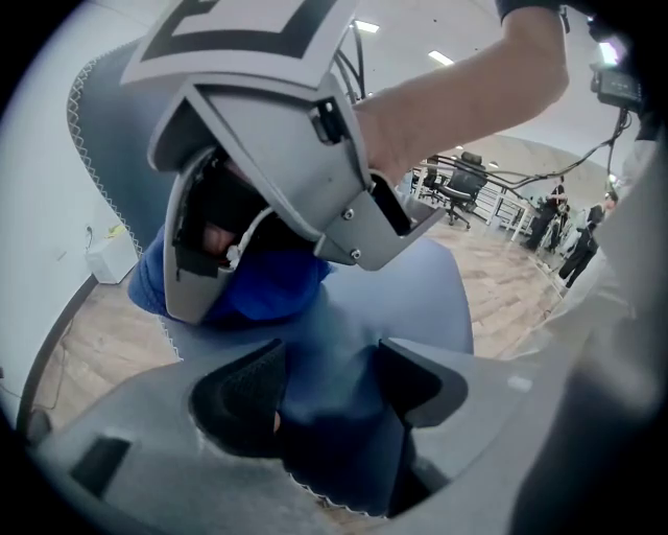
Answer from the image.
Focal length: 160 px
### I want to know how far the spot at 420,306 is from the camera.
15.6 cm

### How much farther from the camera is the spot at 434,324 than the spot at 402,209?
2.9 cm

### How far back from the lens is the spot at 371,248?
10.6 cm

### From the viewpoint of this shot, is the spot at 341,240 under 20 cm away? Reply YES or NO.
YES

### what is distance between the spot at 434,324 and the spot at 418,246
17.8 cm

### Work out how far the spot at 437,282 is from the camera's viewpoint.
19.3 cm

